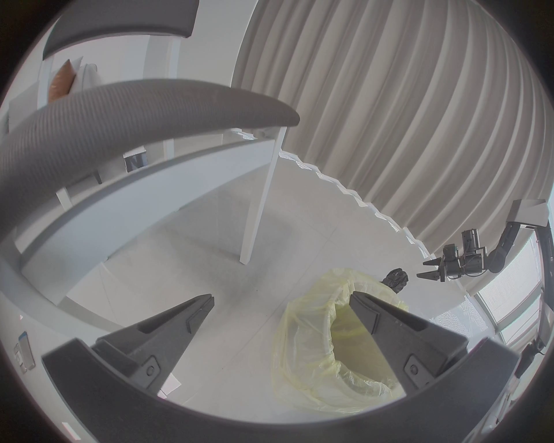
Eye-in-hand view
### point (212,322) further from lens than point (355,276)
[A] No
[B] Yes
B

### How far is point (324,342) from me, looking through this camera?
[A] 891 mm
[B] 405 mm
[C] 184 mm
C

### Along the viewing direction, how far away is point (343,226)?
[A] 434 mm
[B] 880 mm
B

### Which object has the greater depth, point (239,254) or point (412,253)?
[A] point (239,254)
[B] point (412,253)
B

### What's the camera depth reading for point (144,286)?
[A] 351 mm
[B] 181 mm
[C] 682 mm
A

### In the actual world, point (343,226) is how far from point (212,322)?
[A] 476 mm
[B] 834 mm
B

